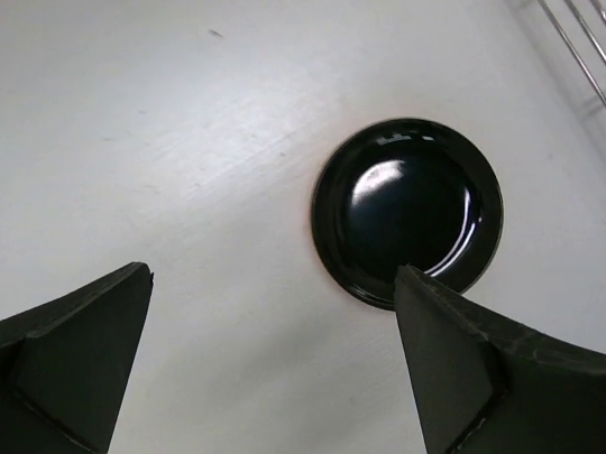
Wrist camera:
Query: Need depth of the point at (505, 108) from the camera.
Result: around 37.5 cm
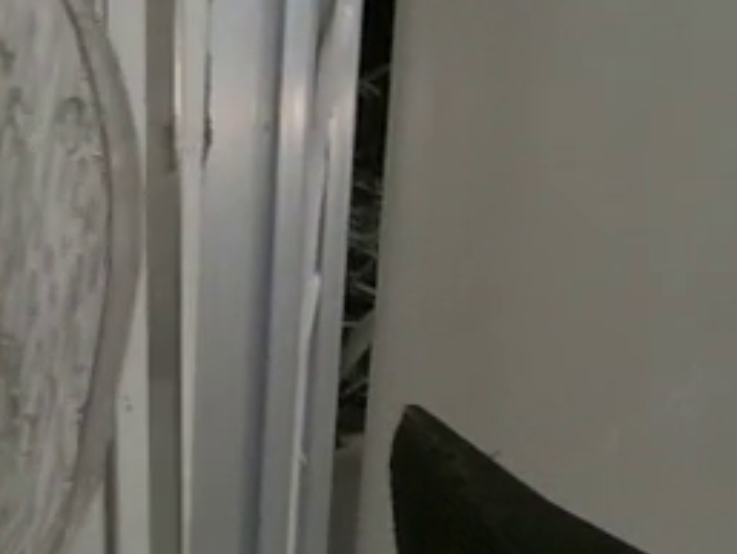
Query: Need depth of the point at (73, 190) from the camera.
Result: around 16.7 cm
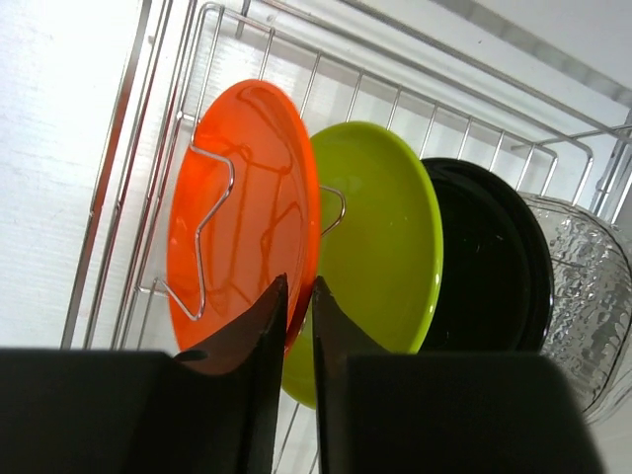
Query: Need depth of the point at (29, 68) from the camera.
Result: around 21.6 cm
